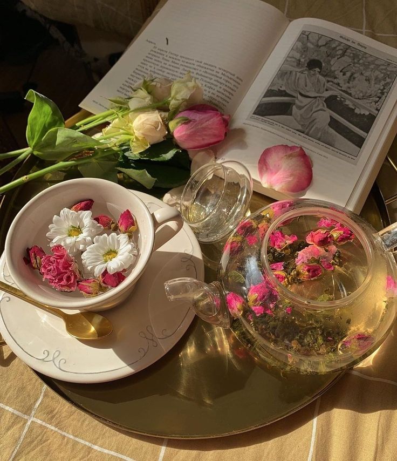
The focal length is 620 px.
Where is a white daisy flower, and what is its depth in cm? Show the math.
Pixel: (109, 254)
Edges: (82, 262), (135, 246)
Size in pixels = sqrt((135 - 82)^2 + (262 - 246)^2) = 55 px
Real size: about 3.6 cm
Distance = focal length * real size / size in pixels = 620 * 3.6 / 55 = 40.6 cm
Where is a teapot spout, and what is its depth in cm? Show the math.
Pixel: (201, 299)
Edges: (168, 280), (230, 316)
Size in pixels = sqrt((230 - 168)^2 + (316 - 280)^2) = 72 px
Real size: about 4.9 cm
Distance = focal length * real size / size in pixels = 620 * 4.9 / 72 = 42.2 cm
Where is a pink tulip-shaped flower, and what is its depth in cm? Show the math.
Pixel: (199, 127)
Edges: (172, 133), (229, 119)
Size in pixels = sqrt((229 - 172)^2 + (133 - 119)^2) = 59 px
Real size: about 4.7 cm
Distance = focal length * real size / size in pixels = 620 * 4.7 / 59 = 49.4 cm
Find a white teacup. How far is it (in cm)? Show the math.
Pixel: (103, 204)
Edges: (6, 257), (179, 214)
Size in pixels = sqrt((179 - 6)^2 + (257 - 214)^2) = 178 px
Real size: about 12.2 cm
Distance = focal length * real size / size in pixels = 620 * 12.2 / 178 = 42.5 cm
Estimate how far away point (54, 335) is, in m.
0.451
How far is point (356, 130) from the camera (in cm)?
52.7
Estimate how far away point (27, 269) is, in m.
0.416
